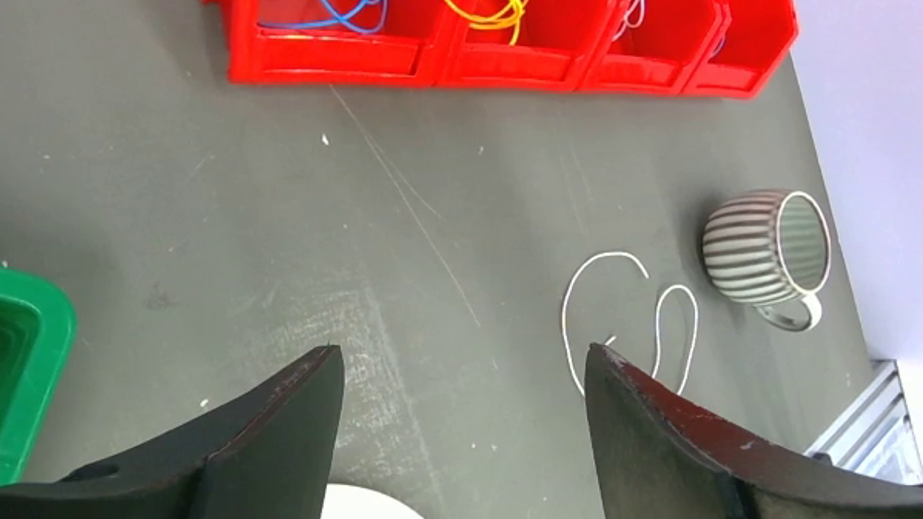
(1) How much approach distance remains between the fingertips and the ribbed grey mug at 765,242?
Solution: around 10.0 in
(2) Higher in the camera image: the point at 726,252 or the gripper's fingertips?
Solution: the point at 726,252
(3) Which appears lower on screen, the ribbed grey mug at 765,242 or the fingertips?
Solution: the fingertips
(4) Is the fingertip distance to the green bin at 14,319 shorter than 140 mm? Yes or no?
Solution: no
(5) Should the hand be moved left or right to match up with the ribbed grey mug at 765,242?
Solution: right
